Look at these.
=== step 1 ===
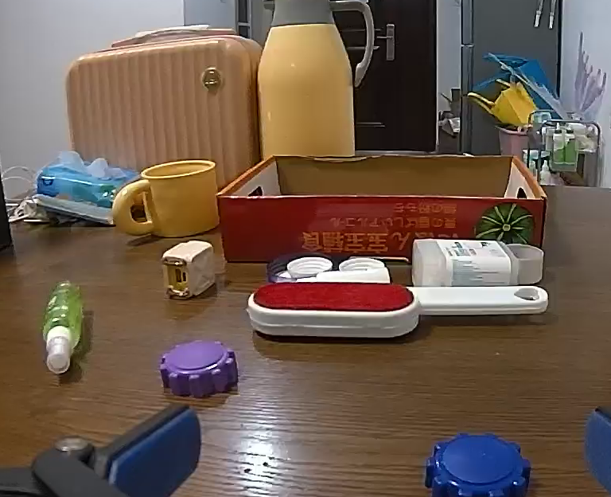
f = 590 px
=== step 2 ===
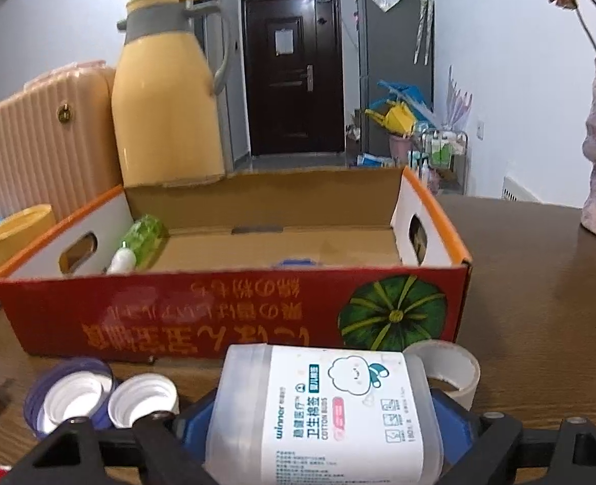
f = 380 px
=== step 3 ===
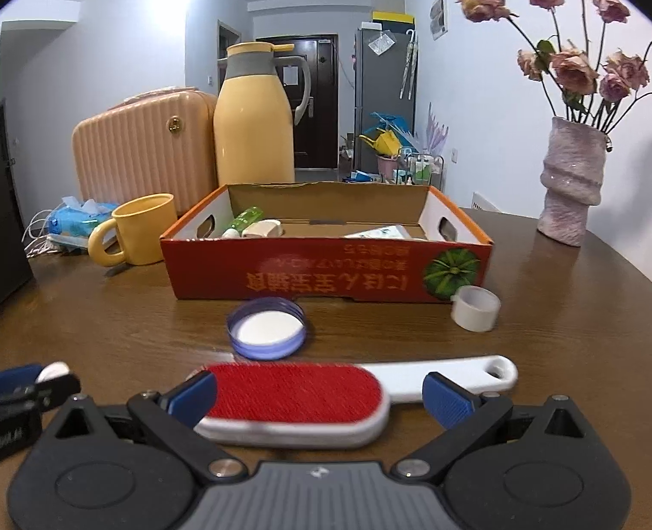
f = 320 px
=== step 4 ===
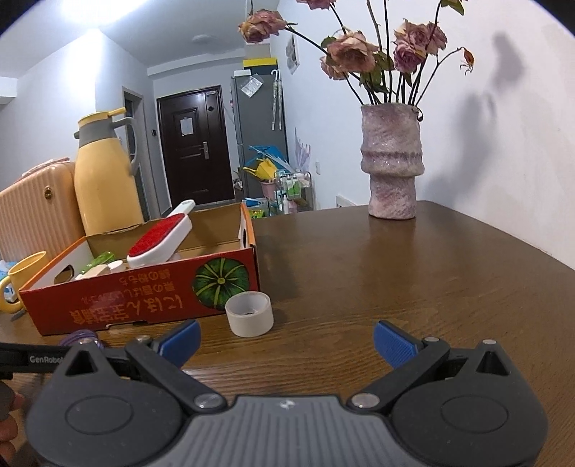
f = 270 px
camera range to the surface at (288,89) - 224.8 cm
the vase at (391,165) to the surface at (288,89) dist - 233.4 cm
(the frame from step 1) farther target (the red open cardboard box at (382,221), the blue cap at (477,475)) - the red open cardboard box
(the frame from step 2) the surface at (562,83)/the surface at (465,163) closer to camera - the surface at (562,83)
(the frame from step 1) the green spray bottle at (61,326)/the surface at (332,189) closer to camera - the green spray bottle at (61,326)
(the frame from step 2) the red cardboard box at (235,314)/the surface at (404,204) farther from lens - the surface at (404,204)
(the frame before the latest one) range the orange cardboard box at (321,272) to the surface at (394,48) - 301.3 cm
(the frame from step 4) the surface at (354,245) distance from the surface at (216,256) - 24.4 cm
